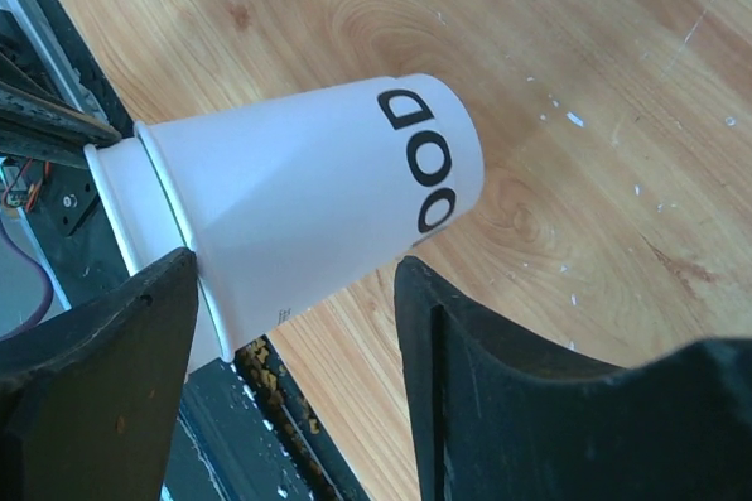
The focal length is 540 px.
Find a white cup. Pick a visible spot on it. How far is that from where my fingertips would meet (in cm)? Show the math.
Where the fingertips would meet: pixel (294, 262), depth ≈ 14.9 cm
White cup: pixel (300, 183), depth ≈ 16.5 cm
Ahead = object depth − fingertip depth = 16.5 − 14.9 = 1.6 cm
Right of the fingertips ≈ 0.1 cm
Down from the fingertips ≈ -2.2 cm
Straight-line distance = √(ahead² + right² + down²) = √(1.6² + 0.1² + (-2.2)²) = 2.7 cm
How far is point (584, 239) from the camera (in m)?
0.23
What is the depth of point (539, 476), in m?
0.06
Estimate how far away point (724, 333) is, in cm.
21.0
